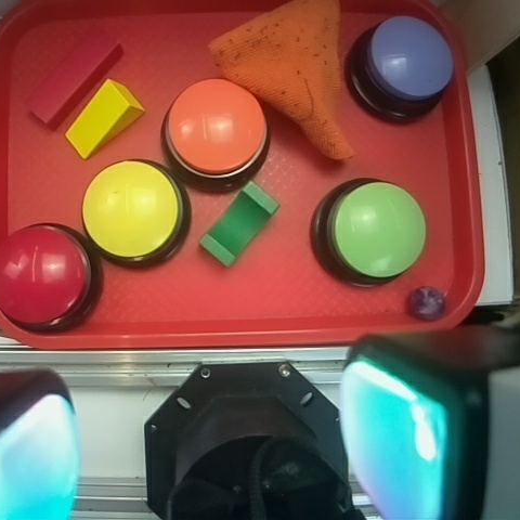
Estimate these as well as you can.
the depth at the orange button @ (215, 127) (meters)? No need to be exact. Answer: 0.26
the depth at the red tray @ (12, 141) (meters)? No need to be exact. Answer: 0.29
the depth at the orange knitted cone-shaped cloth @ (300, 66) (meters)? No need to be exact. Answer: 0.24
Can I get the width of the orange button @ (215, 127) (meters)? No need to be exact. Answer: 0.07
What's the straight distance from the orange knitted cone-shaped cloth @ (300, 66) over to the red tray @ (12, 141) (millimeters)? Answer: 239
